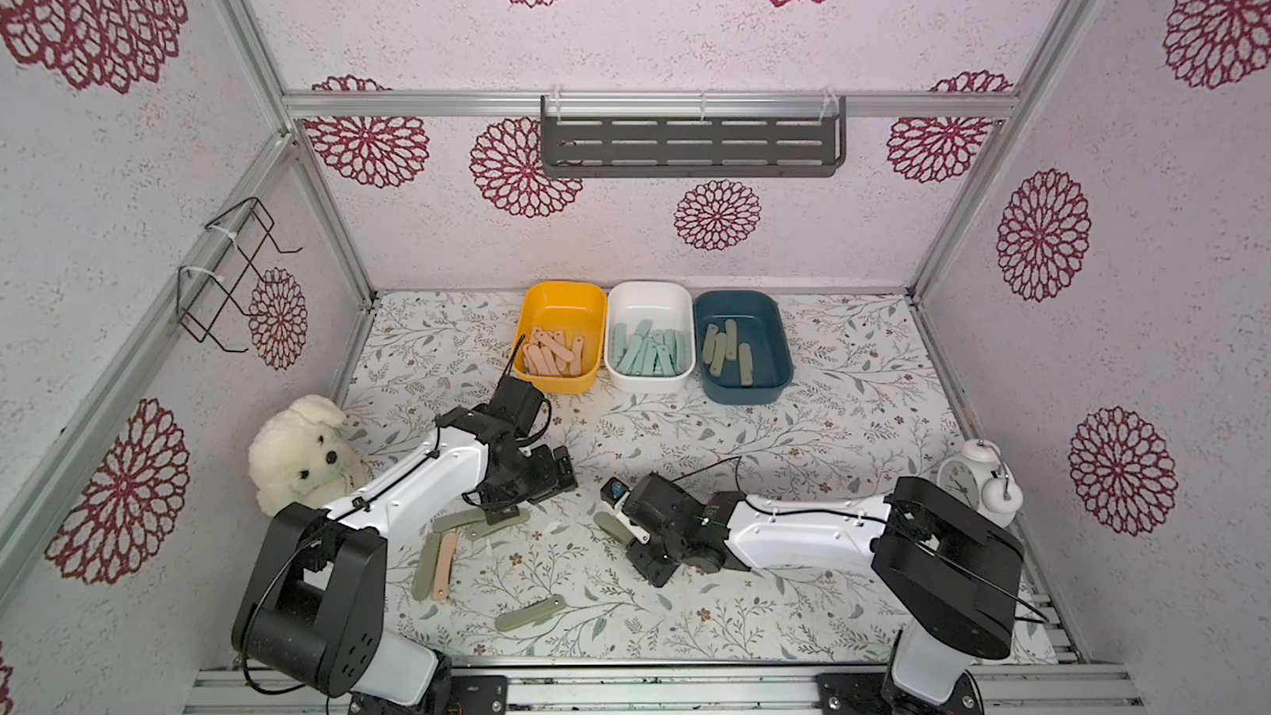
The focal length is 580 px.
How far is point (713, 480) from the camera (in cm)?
96.8
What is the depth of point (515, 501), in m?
0.782
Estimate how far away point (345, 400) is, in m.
1.071
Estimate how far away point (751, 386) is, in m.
1.081
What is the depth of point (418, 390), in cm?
108.1
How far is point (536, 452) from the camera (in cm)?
81.6
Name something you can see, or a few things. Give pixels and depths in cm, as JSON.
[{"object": "white plastic storage box", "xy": [668, 306], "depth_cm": 117.0}]
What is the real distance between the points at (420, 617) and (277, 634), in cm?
42.5
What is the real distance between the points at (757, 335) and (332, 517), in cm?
87.5
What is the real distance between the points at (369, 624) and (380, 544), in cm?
6.9
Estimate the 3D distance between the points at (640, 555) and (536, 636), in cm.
19.3
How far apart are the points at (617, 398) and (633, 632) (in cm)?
39.6
